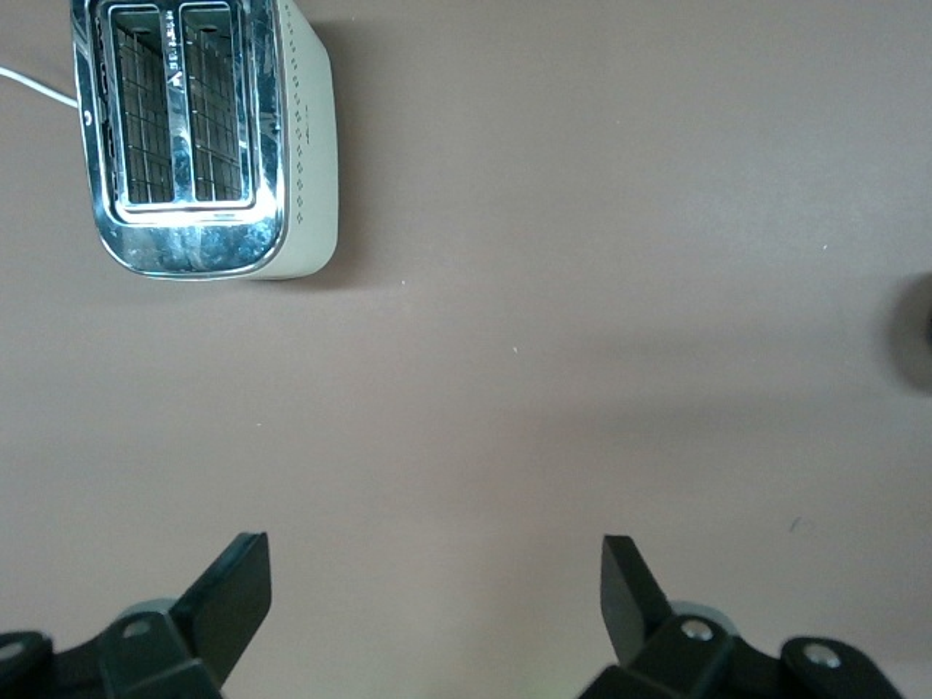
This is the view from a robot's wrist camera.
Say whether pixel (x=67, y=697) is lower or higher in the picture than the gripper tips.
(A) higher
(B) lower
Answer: (B) lower
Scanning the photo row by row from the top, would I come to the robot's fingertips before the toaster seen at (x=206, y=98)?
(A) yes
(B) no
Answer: (B) no
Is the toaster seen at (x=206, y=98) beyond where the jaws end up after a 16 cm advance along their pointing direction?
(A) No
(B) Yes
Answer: (B) Yes
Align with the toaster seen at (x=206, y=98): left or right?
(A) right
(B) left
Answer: (B) left
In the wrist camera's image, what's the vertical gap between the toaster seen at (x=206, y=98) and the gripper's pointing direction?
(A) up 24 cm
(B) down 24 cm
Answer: (A) up 24 cm
